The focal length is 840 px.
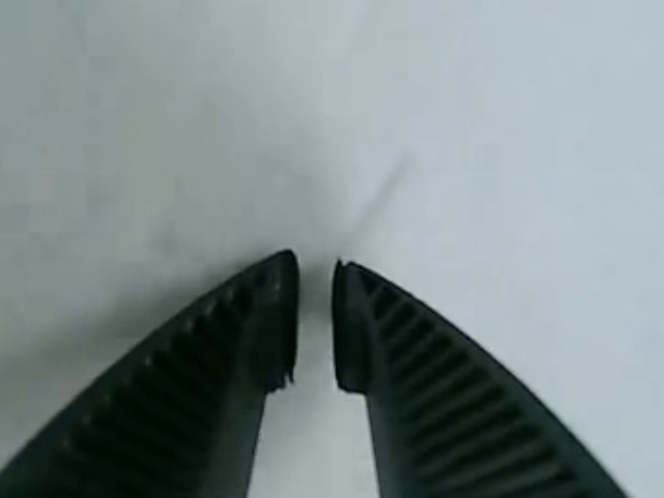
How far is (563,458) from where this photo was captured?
95 millimetres

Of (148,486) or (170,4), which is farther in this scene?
(170,4)

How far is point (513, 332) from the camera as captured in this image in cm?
17.2

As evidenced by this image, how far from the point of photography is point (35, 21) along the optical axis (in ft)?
0.425

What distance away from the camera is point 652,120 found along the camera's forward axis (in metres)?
0.174

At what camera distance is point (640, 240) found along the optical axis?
0.179 m

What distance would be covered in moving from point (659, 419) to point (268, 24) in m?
0.125

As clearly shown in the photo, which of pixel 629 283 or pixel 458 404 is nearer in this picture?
pixel 458 404

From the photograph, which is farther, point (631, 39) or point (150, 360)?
point (631, 39)

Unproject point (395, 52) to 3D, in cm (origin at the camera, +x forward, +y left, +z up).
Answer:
(15.1, -1.2, 3.6)

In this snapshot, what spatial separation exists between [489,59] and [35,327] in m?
0.095

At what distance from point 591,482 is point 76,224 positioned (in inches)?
3.48

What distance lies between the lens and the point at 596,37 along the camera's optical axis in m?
0.166

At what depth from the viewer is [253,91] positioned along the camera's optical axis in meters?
0.143

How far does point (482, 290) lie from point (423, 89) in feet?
0.139

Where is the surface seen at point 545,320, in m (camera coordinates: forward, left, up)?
(0.175, -0.044, -0.015)

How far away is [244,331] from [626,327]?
9.8cm

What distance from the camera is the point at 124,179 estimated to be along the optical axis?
139mm

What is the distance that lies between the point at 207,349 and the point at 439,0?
0.261 feet

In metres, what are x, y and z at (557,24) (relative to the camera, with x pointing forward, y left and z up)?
(0.162, -0.045, 0.044)

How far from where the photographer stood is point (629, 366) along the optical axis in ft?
0.607
